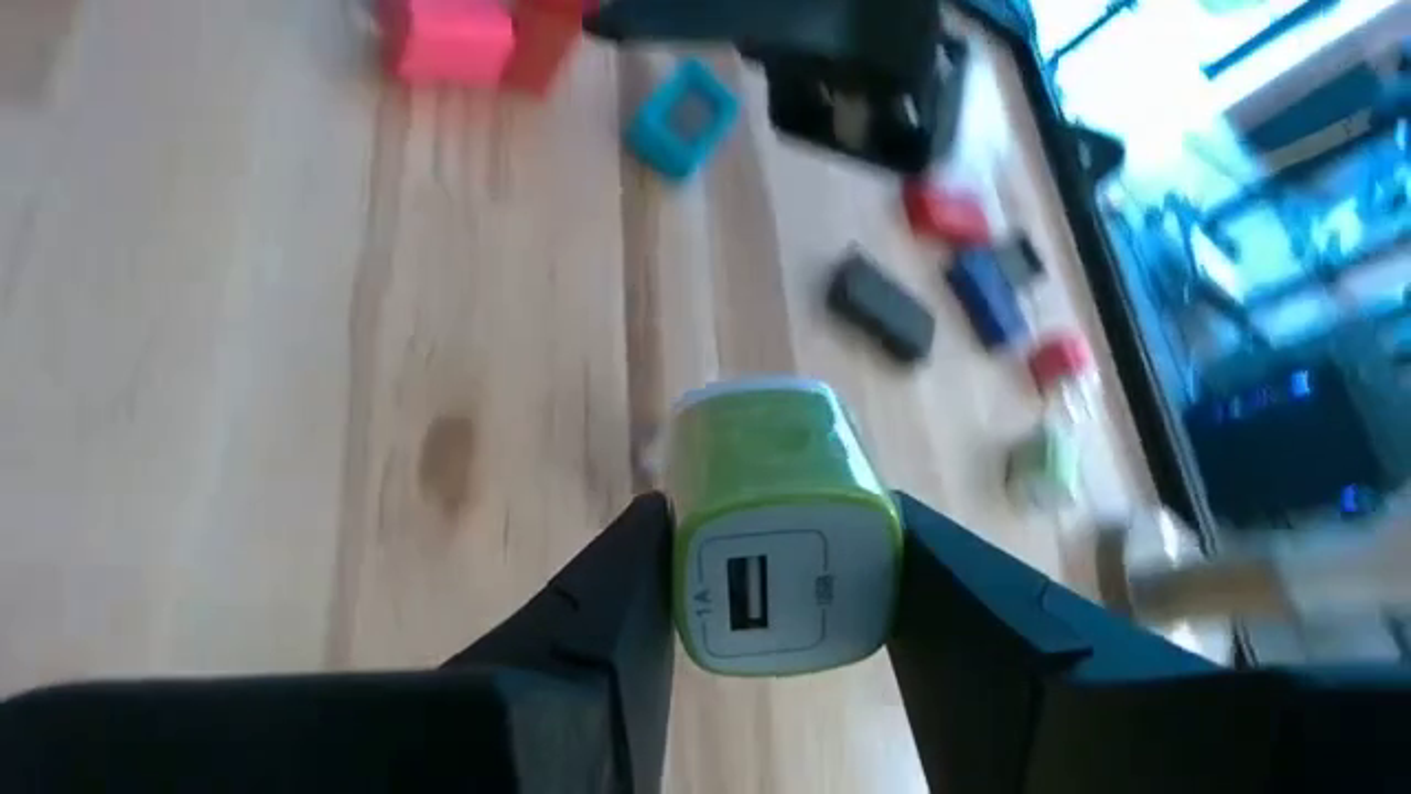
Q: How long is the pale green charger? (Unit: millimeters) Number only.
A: 41
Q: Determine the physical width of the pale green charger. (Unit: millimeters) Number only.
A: 26
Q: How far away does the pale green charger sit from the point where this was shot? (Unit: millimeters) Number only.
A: 85
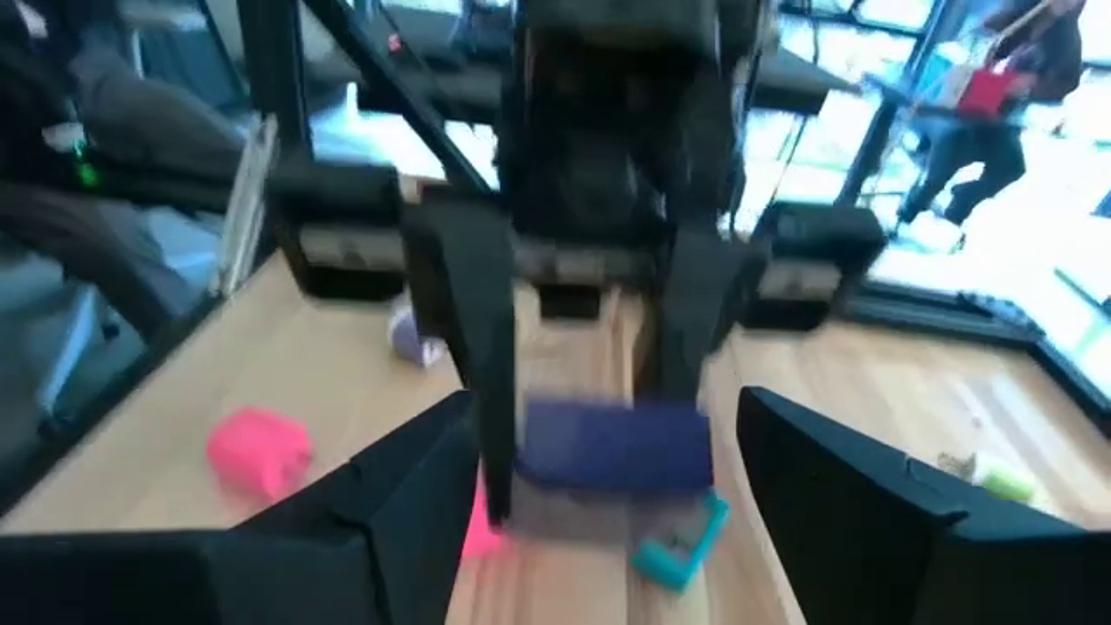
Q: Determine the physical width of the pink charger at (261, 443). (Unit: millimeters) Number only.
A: 52
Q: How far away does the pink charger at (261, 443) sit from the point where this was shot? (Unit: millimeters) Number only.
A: 297
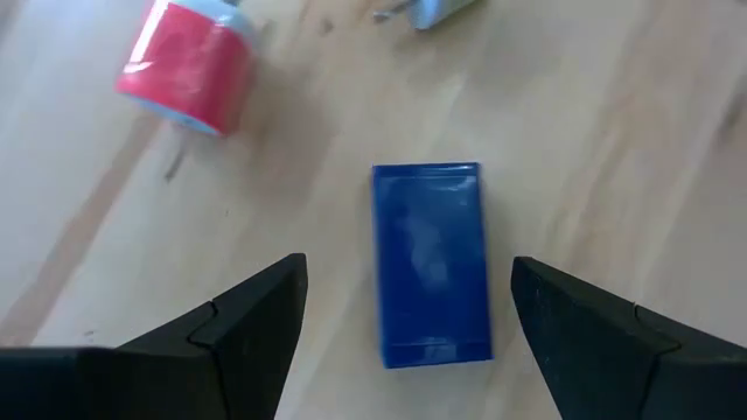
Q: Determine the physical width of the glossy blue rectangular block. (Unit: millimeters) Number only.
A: 33
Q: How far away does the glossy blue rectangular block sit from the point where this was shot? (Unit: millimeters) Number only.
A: 113
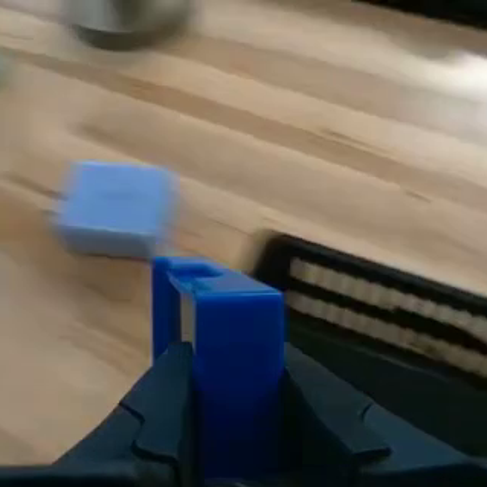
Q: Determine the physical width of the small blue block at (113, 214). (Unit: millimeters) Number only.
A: 57
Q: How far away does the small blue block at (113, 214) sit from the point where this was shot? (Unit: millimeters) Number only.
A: 254
